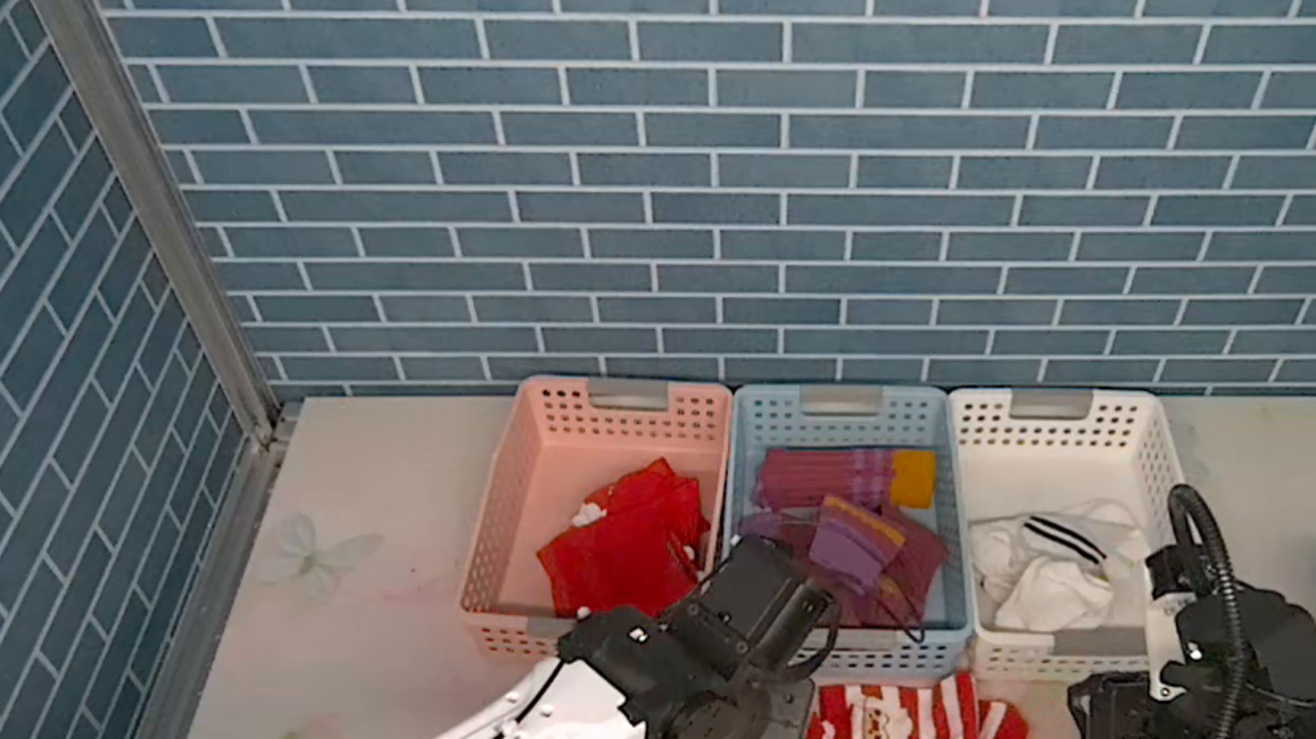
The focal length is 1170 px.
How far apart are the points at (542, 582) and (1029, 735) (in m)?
0.451
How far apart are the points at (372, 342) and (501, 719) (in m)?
0.779
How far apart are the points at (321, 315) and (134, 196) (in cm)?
20.0
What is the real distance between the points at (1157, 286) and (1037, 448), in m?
0.196
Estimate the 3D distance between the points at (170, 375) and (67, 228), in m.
0.193
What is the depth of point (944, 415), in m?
1.122
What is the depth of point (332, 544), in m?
1.123
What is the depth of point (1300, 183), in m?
1.059
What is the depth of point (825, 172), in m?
1.046
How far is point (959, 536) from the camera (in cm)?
102.8
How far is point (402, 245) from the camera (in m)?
1.111
